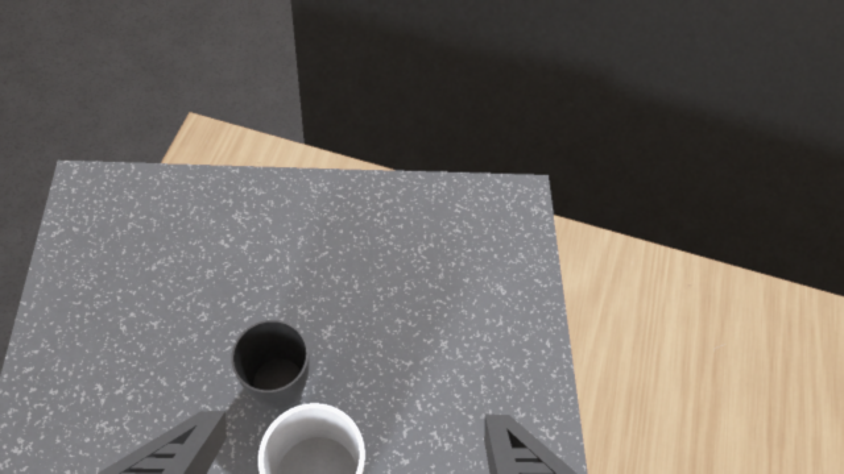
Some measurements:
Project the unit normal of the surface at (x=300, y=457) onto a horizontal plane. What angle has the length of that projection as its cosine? Approximately 90 degrees
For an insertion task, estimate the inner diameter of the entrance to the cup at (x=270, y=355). Approximately 0.045 m
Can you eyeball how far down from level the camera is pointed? Approximately 61 degrees
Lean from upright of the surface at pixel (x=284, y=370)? Approximately 90 degrees
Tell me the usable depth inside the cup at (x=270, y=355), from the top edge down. Approximately 0.059 m
